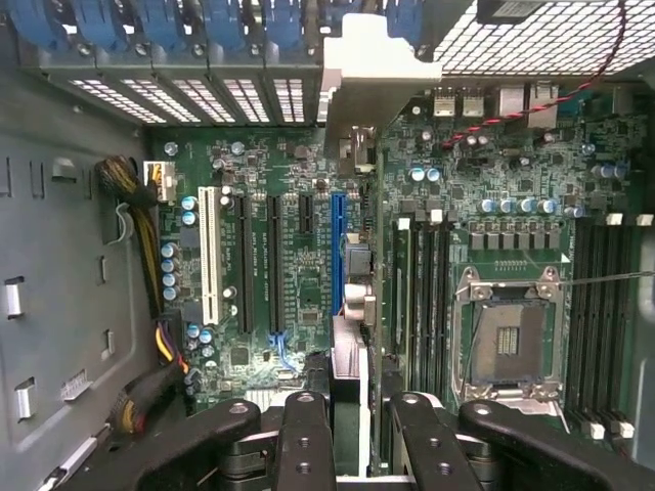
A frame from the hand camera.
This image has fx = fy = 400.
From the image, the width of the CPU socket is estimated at 0.077 m.
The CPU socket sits 0.273 m from the camera.
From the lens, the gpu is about 0.134 m away.
